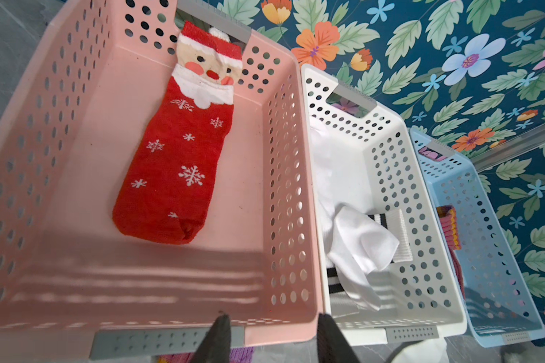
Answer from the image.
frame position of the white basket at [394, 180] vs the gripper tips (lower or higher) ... higher
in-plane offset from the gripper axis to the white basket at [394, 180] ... right 188 mm / down 79 mm
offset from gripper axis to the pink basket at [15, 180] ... left 156 mm / up 27 mm
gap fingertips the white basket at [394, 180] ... 357 mm
